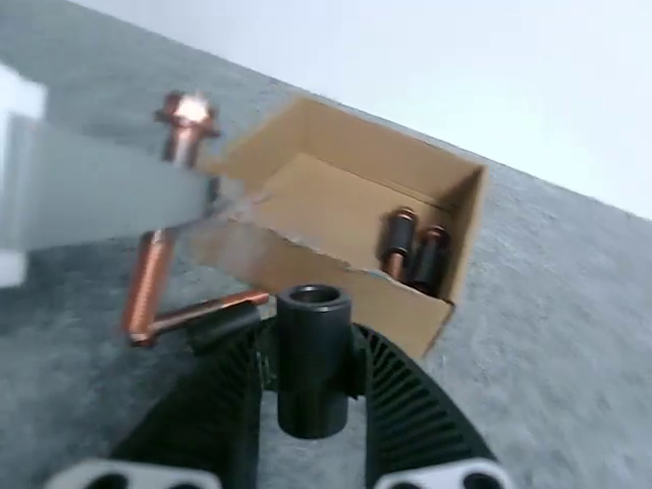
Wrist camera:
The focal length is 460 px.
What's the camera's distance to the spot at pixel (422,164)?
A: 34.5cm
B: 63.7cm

A

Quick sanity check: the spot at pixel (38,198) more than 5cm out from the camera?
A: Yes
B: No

A

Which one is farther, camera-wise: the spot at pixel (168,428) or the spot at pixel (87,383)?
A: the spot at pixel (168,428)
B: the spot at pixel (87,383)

B

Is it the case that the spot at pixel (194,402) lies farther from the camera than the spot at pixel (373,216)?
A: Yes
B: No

B

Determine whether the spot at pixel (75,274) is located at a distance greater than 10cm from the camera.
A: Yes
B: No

A

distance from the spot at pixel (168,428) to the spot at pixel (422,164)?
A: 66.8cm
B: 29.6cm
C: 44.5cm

B

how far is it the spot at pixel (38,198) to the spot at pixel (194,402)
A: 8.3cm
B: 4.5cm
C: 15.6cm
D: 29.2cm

B

